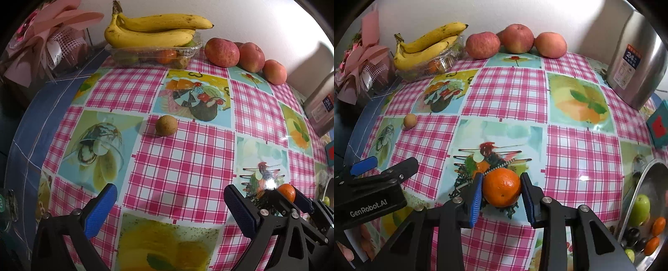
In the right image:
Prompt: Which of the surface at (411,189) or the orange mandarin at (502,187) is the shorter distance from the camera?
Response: the orange mandarin at (502,187)

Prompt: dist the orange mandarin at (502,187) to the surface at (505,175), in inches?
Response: 0.5 in

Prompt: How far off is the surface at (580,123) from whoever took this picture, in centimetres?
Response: 15.3 cm

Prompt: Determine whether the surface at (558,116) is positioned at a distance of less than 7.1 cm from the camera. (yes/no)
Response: no

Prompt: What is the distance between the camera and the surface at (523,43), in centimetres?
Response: 21.2 cm

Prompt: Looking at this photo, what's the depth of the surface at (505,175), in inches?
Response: 4.3 in

